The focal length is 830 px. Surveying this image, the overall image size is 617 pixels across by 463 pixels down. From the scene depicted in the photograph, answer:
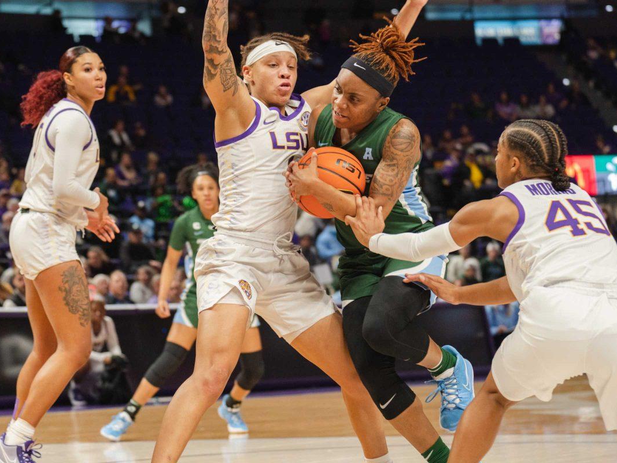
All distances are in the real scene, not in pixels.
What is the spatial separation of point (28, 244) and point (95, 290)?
4.96m

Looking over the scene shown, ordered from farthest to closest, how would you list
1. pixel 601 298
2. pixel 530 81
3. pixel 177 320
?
pixel 530 81 > pixel 177 320 > pixel 601 298

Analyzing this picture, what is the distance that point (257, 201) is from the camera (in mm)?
3895

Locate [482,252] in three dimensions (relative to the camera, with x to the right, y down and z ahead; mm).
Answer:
(2963, 349, 14125)

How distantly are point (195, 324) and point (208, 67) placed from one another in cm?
347

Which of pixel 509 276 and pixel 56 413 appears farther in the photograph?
pixel 56 413

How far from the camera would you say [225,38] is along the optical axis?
3696 mm

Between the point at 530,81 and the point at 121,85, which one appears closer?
the point at 121,85

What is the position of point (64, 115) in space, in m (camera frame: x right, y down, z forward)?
(-1.34, -0.64, 4.59)

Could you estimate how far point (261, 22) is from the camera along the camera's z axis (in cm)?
2059

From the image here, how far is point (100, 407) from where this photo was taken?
8478mm

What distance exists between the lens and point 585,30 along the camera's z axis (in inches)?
961

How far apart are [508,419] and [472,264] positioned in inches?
213

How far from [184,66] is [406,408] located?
51.2 ft

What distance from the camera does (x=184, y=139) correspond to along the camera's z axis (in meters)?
16.1

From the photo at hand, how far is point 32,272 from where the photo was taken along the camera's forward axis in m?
4.52

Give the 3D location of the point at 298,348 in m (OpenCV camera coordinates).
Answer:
(-0.05, 0.57, 4.07)

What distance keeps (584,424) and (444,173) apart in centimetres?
997

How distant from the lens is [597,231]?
3.27m

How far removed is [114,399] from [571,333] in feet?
21.2

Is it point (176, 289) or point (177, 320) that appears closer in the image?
point (177, 320)

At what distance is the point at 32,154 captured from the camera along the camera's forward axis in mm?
4778

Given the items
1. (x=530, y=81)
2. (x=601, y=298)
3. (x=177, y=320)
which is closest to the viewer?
(x=601, y=298)
